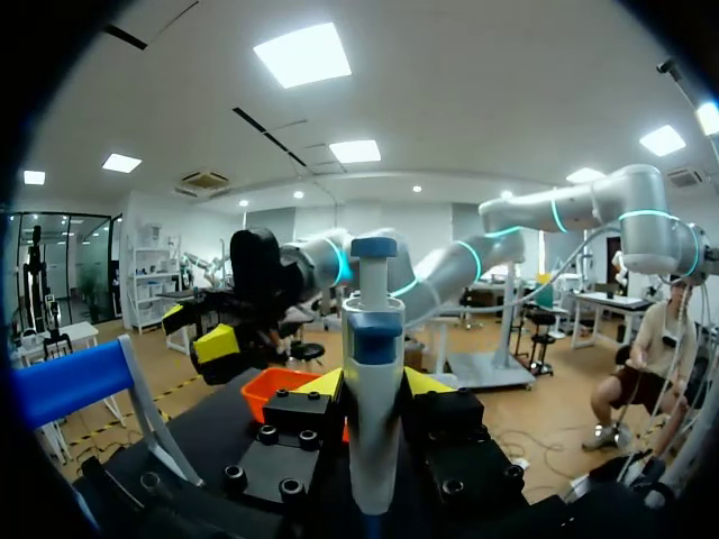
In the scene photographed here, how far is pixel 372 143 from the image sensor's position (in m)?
2.608

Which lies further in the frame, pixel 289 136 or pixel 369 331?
pixel 289 136

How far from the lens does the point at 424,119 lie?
203.7cm

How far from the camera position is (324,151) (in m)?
2.847

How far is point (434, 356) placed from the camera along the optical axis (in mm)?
2633

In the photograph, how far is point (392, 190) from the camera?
14.395 feet

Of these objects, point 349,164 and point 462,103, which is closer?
point 462,103

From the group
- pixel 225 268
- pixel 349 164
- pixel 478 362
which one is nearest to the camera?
pixel 478 362

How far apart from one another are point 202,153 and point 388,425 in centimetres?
353.5

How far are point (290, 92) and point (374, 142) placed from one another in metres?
1.317

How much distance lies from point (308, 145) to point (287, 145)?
278 millimetres

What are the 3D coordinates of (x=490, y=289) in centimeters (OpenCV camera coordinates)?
(242.0, 17.5, 441.7)

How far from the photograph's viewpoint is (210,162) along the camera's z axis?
2544mm

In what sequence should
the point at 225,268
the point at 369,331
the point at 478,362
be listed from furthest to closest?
the point at 225,268 > the point at 478,362 > the point at 369,331

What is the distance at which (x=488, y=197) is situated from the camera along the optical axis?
14.039 ft

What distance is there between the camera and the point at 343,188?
13.894 feet

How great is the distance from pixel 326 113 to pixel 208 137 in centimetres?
143.0

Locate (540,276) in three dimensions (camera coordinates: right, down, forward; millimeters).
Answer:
(3286, -72, 3772)

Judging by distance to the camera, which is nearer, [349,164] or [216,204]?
[349,164]

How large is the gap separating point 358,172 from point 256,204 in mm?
2920

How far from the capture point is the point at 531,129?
176.2 centimetres

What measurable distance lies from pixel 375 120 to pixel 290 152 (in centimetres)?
131.3

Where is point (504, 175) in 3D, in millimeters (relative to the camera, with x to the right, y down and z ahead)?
(2242, -1755, 3260)
